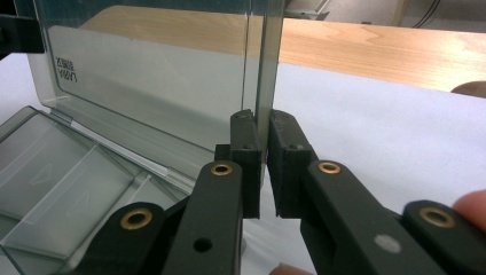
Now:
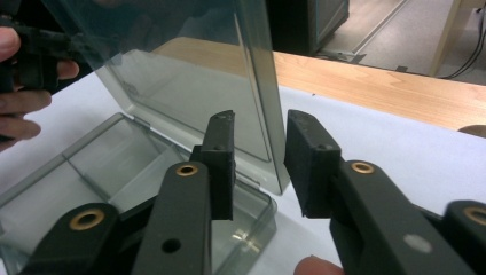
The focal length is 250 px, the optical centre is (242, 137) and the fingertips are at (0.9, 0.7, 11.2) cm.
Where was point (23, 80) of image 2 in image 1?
out of view
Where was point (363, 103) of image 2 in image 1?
[338, 68]
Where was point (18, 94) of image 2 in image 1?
out of view
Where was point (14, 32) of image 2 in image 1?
out of view
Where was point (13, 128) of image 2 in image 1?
out of view
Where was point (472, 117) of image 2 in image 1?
[466, 73]
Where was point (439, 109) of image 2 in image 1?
[427, 66]
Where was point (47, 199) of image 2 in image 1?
out of view
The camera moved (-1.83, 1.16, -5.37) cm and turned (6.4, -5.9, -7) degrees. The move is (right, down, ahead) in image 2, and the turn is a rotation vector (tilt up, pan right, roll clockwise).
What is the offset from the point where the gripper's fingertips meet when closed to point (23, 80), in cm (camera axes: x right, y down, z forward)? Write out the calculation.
Match in image 1: out of view, so can't triangulate
Estimated depth ~ 22.2 cm
Right of the camera ~ -19.6 cm
Down from the camera ~ -5.1 cm
From the fingertips = (right, down, depth) - fingertips = (-19.6, -5.1, 22.2) - (0.9, 0.7, 11.2) = (-20.5, -5.8, 11.0) cm
Between the fingers? no
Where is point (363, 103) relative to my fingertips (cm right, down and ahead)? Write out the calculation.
Match in image 1: (338, 68)
Lens distortion: small, but there's too little parallax to triangulate reliably
Estimated depth ~ 27.4 cm
Right of the camera = (x - centre x) * depth / focal length = (363 - 242) * 27.4 / 250 = 13.3 cm
Down from the camera = (y - centre y) * depth / focal length = (103 - 137) * 27.4 / 250 = -3.7 cm
From the fingertips = (right, down, depth) - fingertips = (13.3, -3.7, 27.4) - (0.9, 0.7, 11.2) = (12.4, -4.4, 16.2) cm
Between the fingers? no
